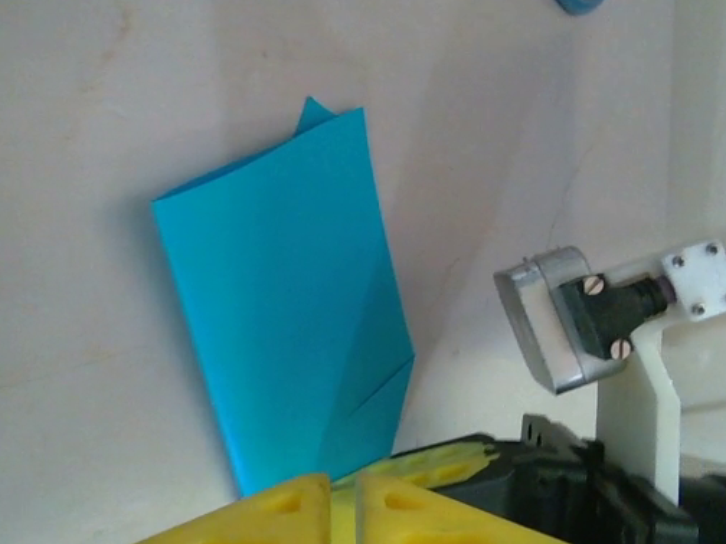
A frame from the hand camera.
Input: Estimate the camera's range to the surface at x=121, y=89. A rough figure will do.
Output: 0.13 meters
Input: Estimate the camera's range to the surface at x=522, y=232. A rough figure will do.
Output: 0.31 meters
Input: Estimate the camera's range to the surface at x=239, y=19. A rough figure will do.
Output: 0.16 meters
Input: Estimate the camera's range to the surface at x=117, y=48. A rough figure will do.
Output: 0.13 meters
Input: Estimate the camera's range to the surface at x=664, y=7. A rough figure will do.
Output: 0.52 meters
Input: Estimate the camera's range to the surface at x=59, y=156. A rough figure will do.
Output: 0.12 meters
